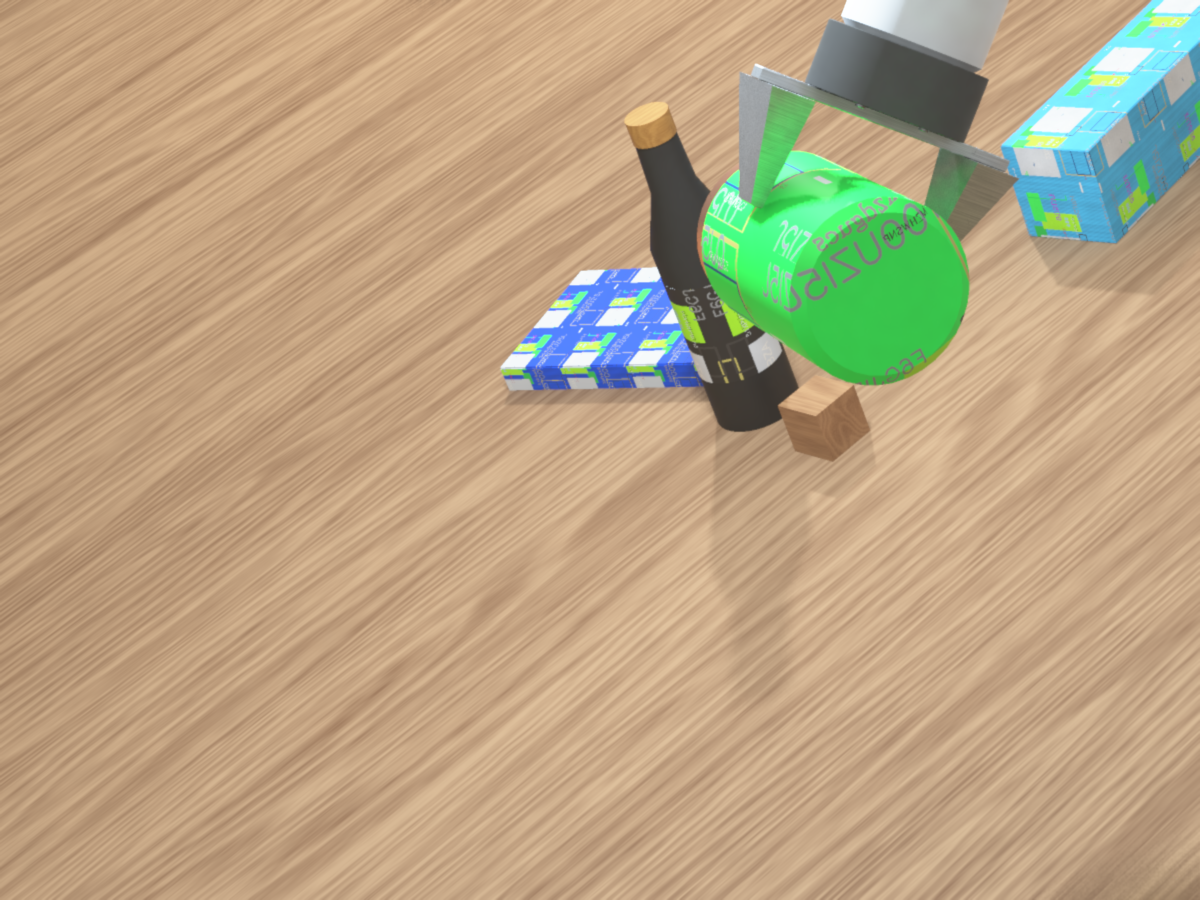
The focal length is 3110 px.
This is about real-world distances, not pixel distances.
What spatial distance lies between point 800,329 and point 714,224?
0.117 meters

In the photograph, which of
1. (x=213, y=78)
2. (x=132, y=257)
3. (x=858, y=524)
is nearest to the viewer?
(x=858, y=524)

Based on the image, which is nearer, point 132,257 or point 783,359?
point 783,359

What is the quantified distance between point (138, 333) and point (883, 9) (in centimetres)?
126.3

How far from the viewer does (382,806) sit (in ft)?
6.133

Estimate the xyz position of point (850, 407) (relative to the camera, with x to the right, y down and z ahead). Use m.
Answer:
(0.163, -0.028, 2.018)

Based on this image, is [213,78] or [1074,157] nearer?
[1074,157]

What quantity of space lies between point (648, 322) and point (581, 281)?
0.358 ft

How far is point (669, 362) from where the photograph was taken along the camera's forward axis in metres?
2.164

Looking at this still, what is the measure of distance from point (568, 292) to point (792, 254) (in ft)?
3.047

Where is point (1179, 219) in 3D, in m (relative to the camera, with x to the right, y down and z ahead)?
(0.396, -0.158, 2.123)

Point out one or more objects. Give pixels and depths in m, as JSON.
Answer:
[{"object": "bottle", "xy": [710, 329], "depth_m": 2.047}]

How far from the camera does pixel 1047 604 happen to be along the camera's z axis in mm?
1804

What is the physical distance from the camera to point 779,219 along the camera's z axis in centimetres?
141.7

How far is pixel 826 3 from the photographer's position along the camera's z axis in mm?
2636

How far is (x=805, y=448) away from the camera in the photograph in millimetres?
2033

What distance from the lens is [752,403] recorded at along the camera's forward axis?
2.075 m

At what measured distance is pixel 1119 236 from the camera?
2.126 m
